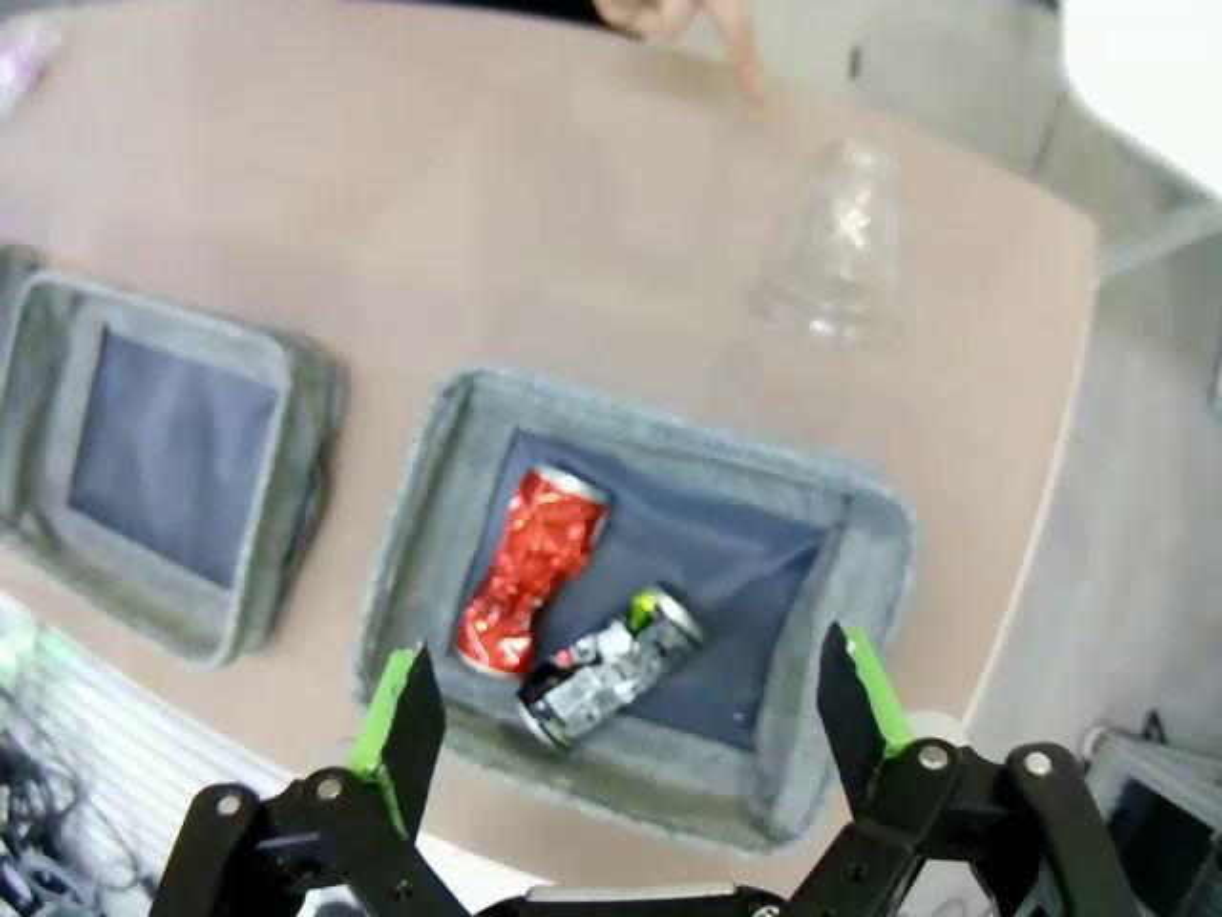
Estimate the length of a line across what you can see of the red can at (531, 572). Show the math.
True size ≈ 12.6 cm
Endpoints: (489, 671), (572, 476)
Size in the image = √((572 − 489)² + (671 − 476)²) = 212 px
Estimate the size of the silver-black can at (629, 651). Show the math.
True size ≈ 11.6 cm
Endpoints: (529, 724), (686, 610)
Size in the image = √((686 − 529)² + (724 − 610)²) = 194 px
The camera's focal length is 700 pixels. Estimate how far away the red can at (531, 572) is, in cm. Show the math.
Depth = focal length × true size ÷ size in the image = 700 × 12.6 ÷ 212 = 41.6 cm
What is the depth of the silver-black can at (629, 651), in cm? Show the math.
Depth = focal length × true size ÷ size in the image = 700 × 11.6 ÷ 194 = 41.9 cm
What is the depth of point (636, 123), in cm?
44.2
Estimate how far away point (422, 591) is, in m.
0.44
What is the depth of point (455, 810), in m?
0.46
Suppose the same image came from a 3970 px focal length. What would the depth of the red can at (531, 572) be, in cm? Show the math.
Depth = focal length × true size ÷ size in the image = 3970 × 12.6 ÷ 212 = 236.0 cm
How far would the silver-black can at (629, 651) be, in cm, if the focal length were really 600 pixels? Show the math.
Depth = focal length × true size ÷ size in the image = 600 × 11.6 ÷ 194 = 35.9 cm
